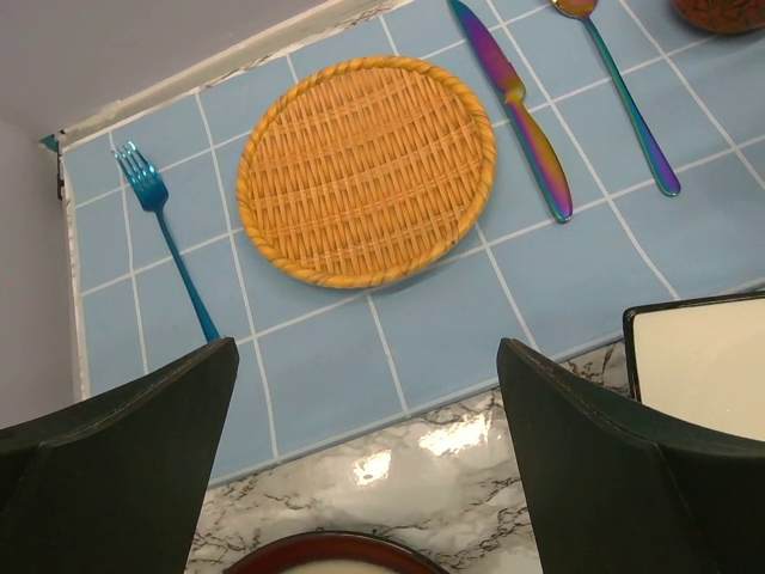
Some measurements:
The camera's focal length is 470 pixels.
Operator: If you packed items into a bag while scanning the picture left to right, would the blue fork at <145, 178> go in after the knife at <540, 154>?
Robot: No
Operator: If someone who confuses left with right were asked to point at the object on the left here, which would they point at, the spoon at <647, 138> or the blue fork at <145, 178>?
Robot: The spoon
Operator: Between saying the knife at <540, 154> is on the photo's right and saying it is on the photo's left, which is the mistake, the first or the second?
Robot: The second
